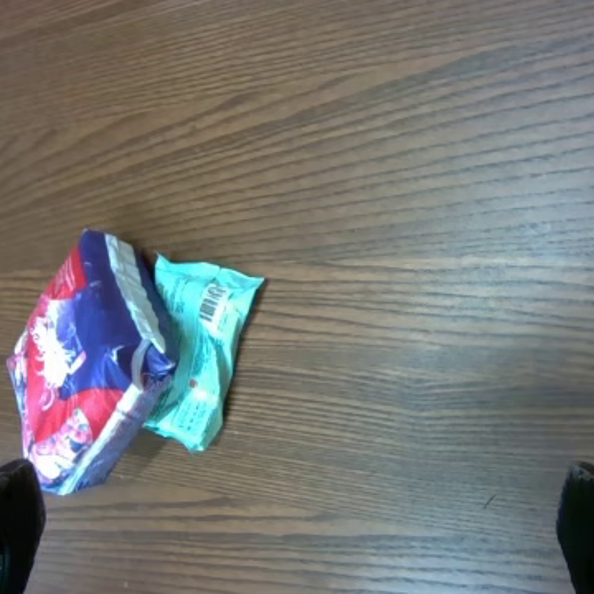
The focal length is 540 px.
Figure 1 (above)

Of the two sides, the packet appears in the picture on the left.
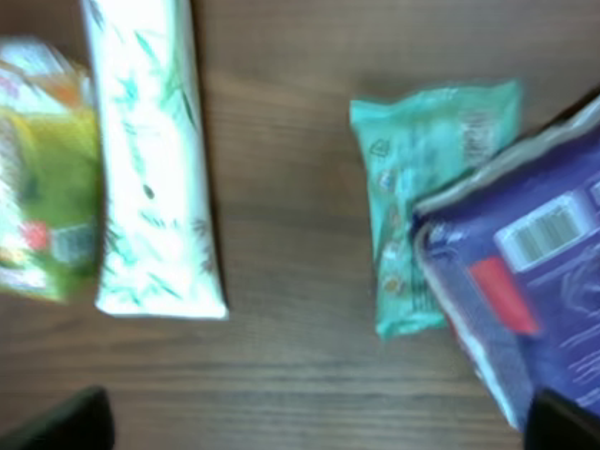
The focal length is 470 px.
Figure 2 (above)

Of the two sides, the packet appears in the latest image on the left.
